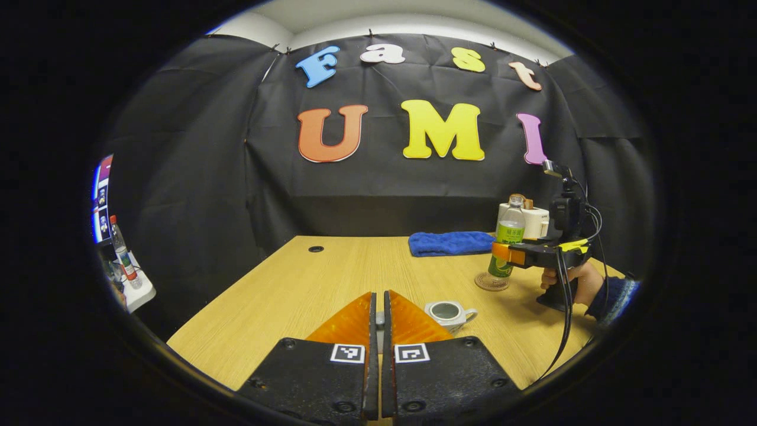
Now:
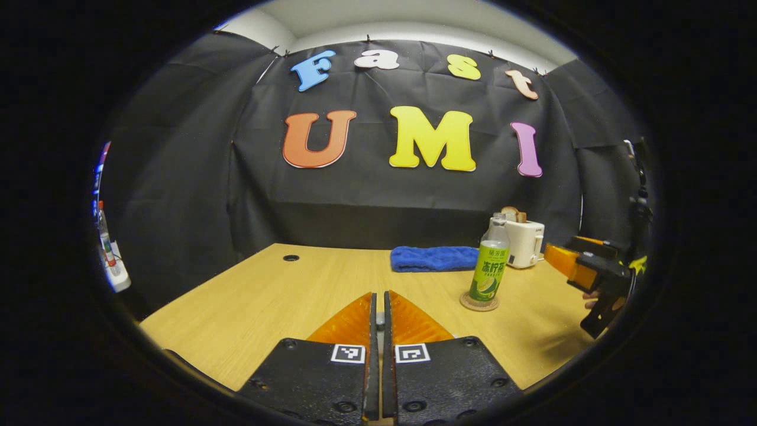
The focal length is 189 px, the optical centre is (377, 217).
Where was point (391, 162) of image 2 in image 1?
[405, 153]
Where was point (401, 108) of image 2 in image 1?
[411, 102]
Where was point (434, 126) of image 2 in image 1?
[444, 119]
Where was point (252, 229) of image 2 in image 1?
[273, 224]
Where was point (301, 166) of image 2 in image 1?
[318, 161]
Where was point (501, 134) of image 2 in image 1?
[507, 125]
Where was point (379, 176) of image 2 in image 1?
[395, 167]
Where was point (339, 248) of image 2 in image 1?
[360, 237]
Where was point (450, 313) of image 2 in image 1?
[467, 293]
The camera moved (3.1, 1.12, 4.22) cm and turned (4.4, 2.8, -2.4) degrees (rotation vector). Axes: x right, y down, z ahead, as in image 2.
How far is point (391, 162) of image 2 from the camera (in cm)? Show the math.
Match in image 1: (405, 153)
Lens distortion: too large to triangulate
Depth ≈ 64.5 cm
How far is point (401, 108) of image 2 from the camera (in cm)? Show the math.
Match in image 1: (411, 102)
Lens distortion: too large to triangulate
Depth ≈ 62.6 cm
